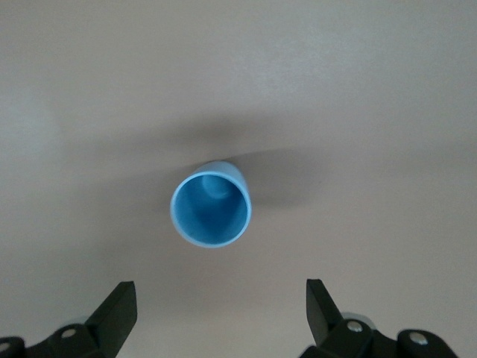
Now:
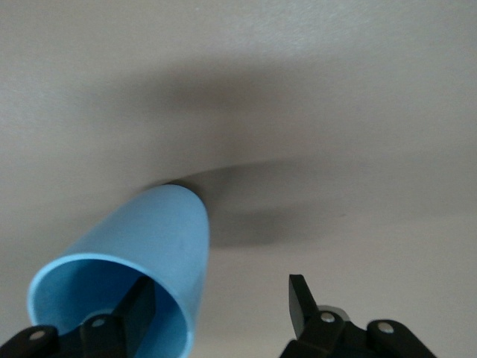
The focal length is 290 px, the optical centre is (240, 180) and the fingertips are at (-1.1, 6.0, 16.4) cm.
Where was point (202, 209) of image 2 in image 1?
[240, 174]
